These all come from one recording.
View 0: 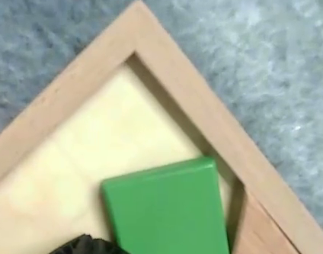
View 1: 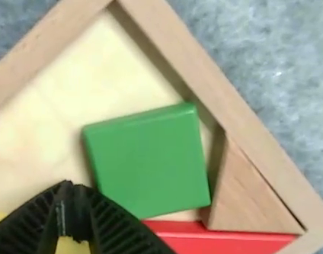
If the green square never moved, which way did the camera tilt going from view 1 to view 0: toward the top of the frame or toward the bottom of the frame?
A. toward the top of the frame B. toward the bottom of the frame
A. toward the top of the frame

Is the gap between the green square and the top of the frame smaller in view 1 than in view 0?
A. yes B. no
A. yes

